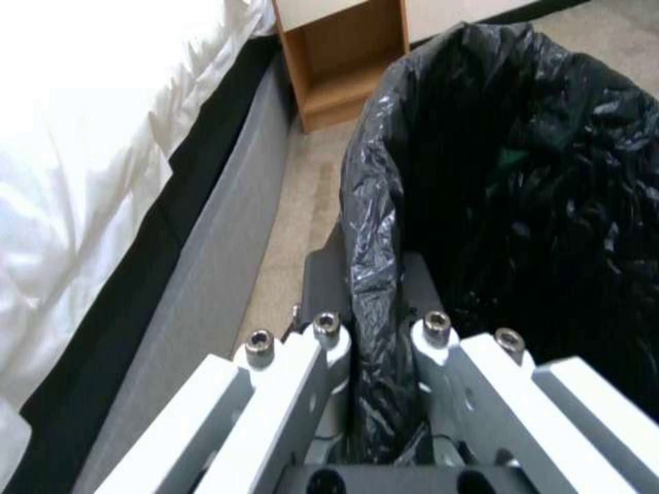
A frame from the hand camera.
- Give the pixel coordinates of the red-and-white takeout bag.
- I can't tell, because I don't see any red-and-white takeout bag.
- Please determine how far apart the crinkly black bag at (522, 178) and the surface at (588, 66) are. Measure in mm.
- It's about 48 millimetres.
